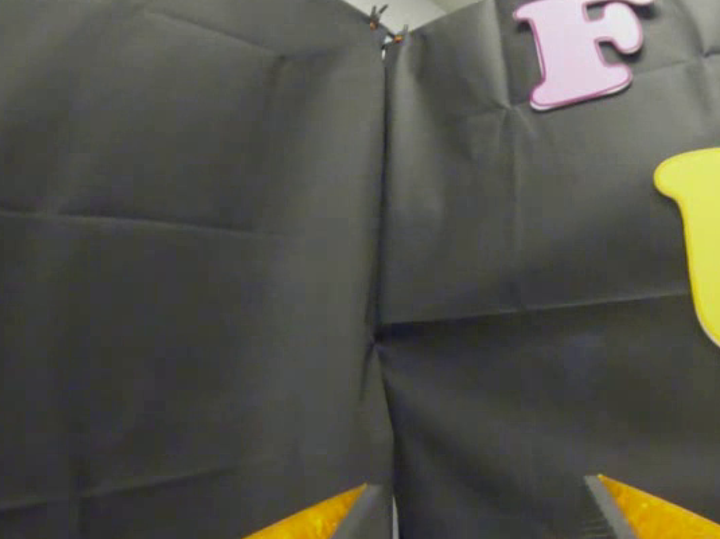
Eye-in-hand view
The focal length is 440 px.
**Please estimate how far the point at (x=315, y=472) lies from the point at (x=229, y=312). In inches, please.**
roughly 13.4 inches

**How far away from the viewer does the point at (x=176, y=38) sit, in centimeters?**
roughly 61.5 centimeters

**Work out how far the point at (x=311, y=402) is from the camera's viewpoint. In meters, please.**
roughly 0.710 meters

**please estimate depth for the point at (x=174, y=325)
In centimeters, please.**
roughly 58.2 centimeters

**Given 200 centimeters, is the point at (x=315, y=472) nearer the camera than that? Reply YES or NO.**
YES

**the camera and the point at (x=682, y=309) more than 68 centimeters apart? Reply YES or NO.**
NO

